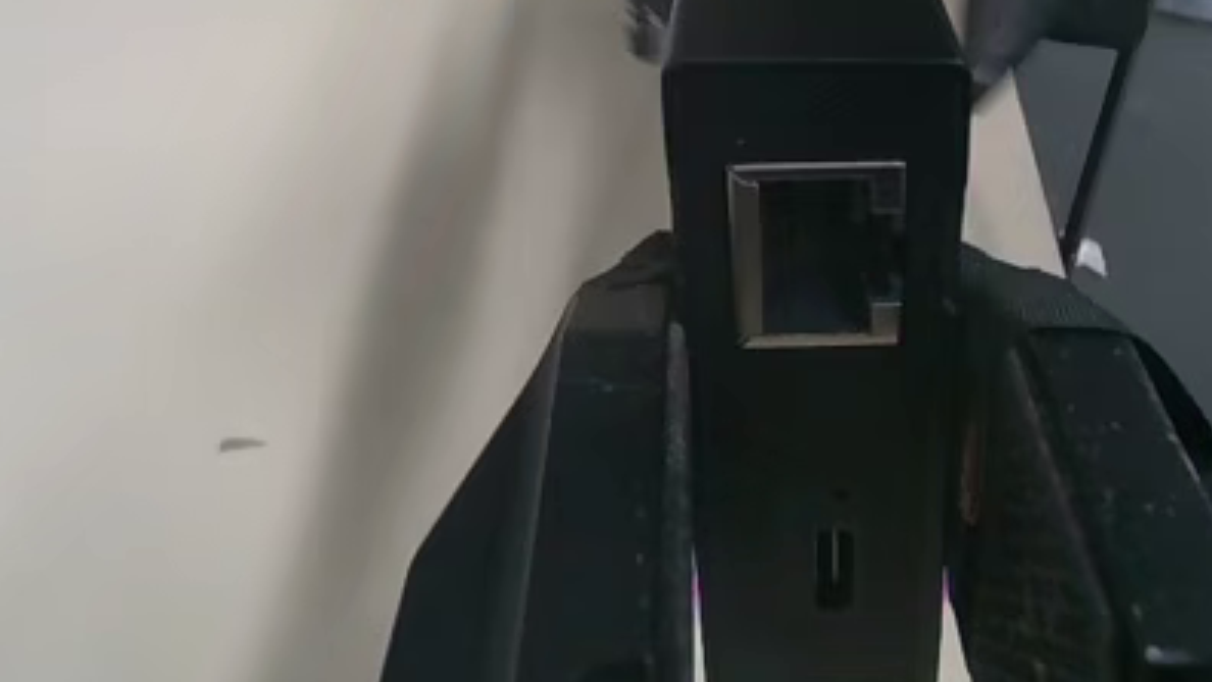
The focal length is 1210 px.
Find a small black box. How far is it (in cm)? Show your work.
Pixel: (815, 81)
Endpoints: (680, 289), (956, 289)
Size in pixels = 956 - 680 = 276 px
Physical size ≈ 1.8 cm
Distance = focal length · physical size / size in pixels = 1210 · 1.8 / 276 = 7.9 cm
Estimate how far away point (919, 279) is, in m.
0.081
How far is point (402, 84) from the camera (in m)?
0.274
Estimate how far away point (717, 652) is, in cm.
9.5
